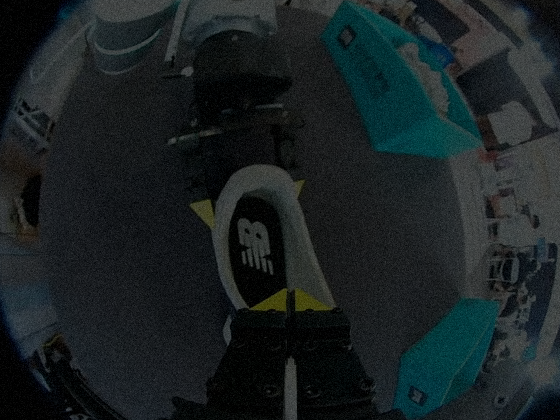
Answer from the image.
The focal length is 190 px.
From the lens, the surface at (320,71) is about 305 mm away.
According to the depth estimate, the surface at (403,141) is 257 mm from the camera.
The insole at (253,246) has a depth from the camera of 186 mm.
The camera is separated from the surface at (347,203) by 265 mm.
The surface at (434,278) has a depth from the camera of 296 mm.
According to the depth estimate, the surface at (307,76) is 293 mm from the camera.
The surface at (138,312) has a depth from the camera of 173 mm.
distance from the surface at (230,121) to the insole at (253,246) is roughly 118 mm
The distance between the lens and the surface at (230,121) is 151 mm.
